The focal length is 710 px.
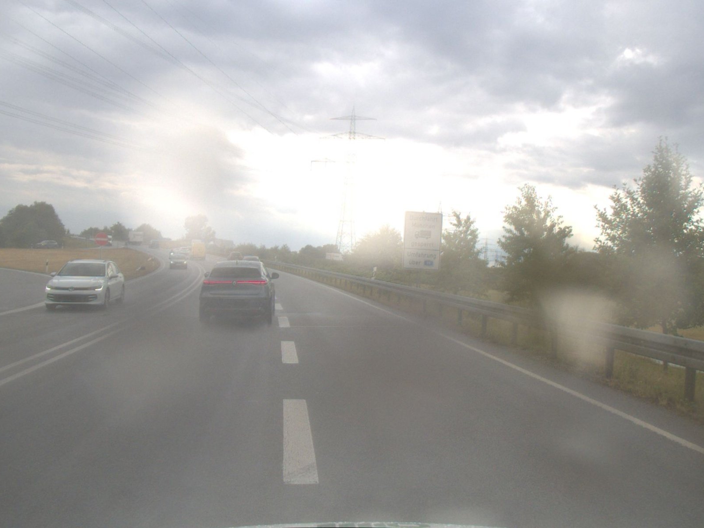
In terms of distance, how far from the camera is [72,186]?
40756mm

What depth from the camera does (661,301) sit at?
17506mm

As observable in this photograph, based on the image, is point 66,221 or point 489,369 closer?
point 489,369

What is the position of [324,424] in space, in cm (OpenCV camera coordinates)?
(-26, 145, 673)

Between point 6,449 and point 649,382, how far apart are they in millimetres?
7994

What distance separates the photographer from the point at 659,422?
7136 millimetres

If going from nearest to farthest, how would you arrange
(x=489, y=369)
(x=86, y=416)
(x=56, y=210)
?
(x=86, y=416), (x=489, y=369), (x=56, y=210)

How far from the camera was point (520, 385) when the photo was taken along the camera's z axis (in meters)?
9.27

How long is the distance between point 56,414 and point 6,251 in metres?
35.7

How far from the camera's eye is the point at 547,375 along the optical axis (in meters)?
10.0

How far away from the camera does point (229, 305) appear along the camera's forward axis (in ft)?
52.6

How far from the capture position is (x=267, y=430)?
21.4 feet

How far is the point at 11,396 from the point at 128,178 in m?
36.0

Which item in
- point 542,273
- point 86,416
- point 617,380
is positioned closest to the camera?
point 86,416

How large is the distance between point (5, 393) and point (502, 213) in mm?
23663

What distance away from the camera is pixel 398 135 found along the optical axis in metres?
29.2

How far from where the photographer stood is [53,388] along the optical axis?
8.75 metres

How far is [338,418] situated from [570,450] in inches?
88.4

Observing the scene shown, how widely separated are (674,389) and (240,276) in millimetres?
9672

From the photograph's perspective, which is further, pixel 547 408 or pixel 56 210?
pixel 56 210

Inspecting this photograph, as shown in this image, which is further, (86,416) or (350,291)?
(350,291)

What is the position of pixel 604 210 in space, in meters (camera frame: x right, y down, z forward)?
(6.70, -1.35, 19.03)

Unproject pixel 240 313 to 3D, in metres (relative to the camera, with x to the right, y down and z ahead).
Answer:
(-2.50, 1.05, 15.90)
